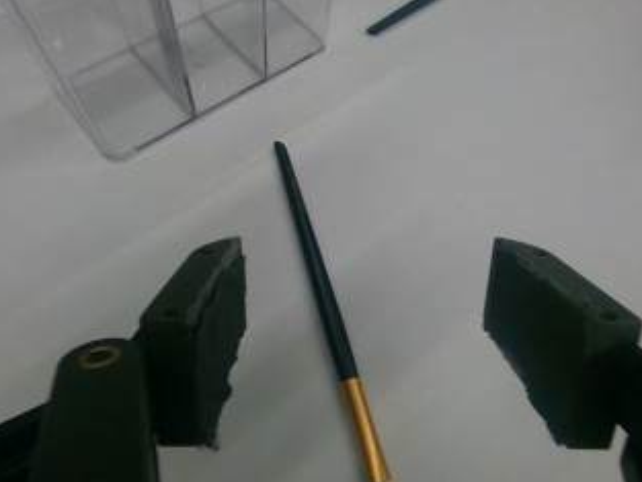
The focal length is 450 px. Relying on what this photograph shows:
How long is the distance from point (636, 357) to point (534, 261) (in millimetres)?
25

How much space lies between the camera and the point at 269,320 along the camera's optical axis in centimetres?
17.5

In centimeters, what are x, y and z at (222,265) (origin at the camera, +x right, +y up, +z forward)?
(-1.9, -0.5, 8.8)

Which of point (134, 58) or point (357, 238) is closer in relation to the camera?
point (134, 58)

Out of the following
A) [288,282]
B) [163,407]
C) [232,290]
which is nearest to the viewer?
[163,407]

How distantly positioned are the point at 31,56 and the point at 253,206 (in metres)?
0.138

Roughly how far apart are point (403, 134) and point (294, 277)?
0.092 meters

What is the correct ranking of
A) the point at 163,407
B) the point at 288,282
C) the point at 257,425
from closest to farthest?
the point at 163,407 < the point at 257,425 < the point at 288,282

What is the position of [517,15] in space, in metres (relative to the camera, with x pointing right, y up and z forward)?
(0.118, 0.135, 0.263)

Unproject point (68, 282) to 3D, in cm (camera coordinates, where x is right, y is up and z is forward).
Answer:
(-9.8, -1.6, 17.5)

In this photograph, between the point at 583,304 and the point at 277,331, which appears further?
the point at 277,331

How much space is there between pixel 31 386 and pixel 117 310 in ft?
0.123

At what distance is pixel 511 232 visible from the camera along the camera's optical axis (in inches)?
7.91

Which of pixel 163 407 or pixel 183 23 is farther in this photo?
pixel 183 23

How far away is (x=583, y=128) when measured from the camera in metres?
0.230

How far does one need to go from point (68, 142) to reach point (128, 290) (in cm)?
7.8

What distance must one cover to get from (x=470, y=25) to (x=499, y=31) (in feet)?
0.056

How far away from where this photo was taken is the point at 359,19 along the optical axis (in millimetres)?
249

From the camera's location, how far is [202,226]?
189mm

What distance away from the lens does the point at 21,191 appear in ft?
0.619

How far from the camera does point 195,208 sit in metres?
0.192

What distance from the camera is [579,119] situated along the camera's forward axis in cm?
23.3

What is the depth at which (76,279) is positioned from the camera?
0.574 ft
